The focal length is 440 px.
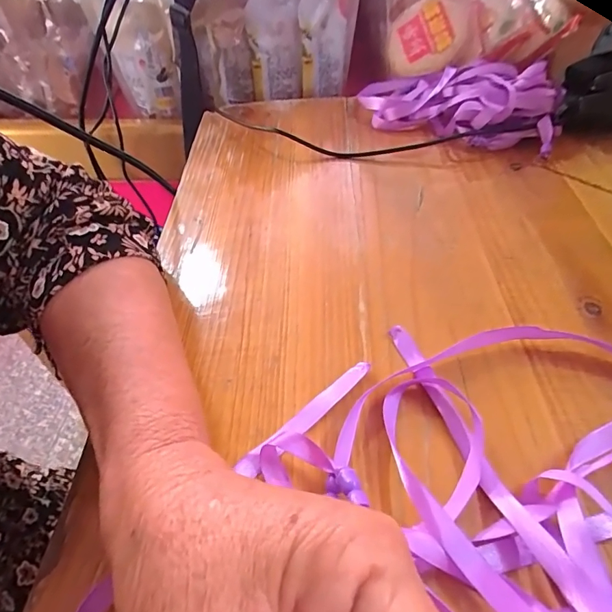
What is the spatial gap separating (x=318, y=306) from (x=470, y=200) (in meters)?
0.150

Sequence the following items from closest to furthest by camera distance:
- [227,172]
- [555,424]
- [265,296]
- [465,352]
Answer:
[555,424] < [465,352] < [265,296] < [227,172]

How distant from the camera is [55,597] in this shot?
16.9cm

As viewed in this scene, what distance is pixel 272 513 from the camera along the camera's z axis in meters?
0.110

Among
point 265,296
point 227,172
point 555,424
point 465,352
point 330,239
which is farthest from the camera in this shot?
point 227,172

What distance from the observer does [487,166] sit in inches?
14.14

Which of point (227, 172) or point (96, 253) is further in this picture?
point (227, 172)

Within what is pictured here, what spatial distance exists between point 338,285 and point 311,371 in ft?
0.214

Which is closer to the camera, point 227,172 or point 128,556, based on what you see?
point 128,556

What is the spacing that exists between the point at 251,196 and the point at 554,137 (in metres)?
0.262

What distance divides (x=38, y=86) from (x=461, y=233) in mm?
504

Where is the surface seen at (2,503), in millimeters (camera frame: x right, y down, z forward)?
(-179, 116, 257)

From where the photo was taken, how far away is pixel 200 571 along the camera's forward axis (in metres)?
0.101

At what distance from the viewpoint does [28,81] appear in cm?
49.8

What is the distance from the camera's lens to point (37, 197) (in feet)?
0.745

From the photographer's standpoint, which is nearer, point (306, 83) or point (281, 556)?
point (281, 556)

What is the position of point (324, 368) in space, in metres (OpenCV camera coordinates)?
(0.010, 0.033, 0.229)

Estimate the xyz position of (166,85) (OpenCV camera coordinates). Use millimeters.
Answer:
(-156, -247, 488)

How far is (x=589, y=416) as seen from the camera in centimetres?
20.5

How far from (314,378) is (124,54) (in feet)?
1.471

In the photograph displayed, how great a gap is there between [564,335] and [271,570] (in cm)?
19.3

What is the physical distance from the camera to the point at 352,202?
32.8 centimetres

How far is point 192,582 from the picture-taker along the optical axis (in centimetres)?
10.0
